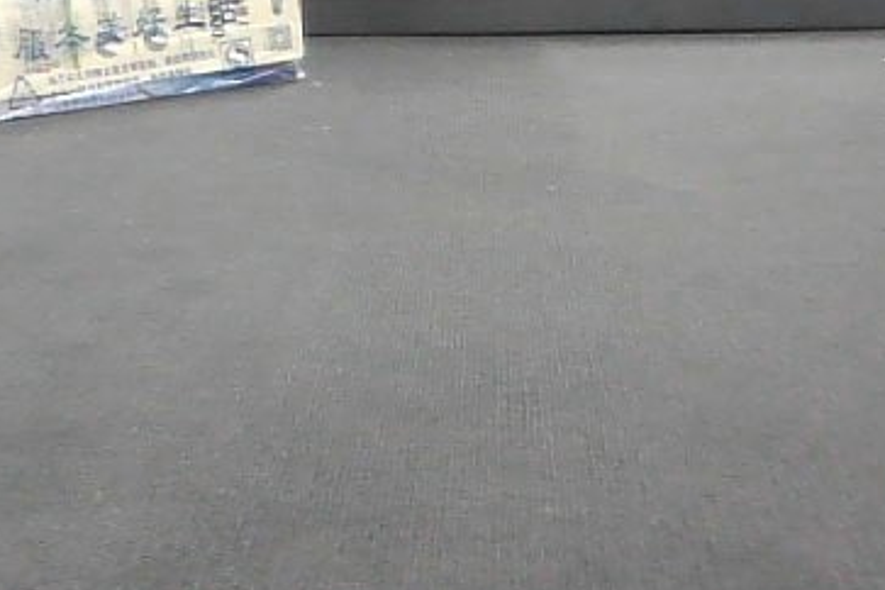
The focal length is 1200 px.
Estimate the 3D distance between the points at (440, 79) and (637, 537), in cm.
57.7
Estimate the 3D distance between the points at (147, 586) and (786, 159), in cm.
46.7
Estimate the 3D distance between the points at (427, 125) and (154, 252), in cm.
25.4
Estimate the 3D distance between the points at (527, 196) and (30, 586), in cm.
36.5
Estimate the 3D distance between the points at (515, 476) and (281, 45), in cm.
56.2
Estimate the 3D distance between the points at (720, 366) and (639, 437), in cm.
6.2
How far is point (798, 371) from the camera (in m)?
0.425
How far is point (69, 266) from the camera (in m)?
0.528
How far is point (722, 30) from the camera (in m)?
0.976
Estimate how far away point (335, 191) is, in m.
0.626
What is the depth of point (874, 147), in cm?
68.0
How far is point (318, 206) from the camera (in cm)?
60.4
